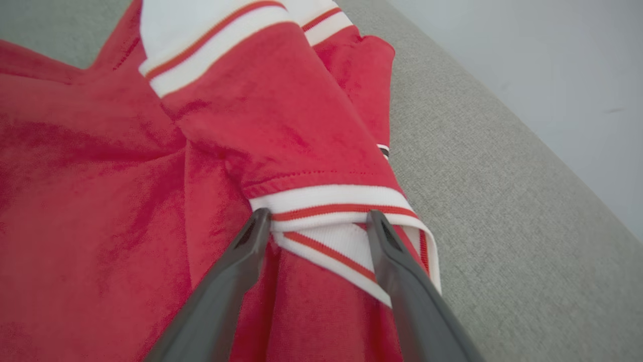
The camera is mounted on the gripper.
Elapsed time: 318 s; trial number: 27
Compute the depth of the surface at (x=386, y=63) in camera coordinates. [inches] -> 6.9 in
please estimate depth for the striped cuff near (x=341, y=206)
[inches] -> 4.3 in
farther from camera: the surface at (x=543, y=245) or the surface at (x=371, y=188)? -> the surface at (x=543, y=245)
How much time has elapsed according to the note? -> 318 s
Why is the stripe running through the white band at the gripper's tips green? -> That stripe is actually red, not green.
distance from camera to the surface at (x=226, y=277) in inches? -> 3.0 in
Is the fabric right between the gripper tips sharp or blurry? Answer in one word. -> Sharp
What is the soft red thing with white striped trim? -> It looks like a red velvety garment with striped bands.
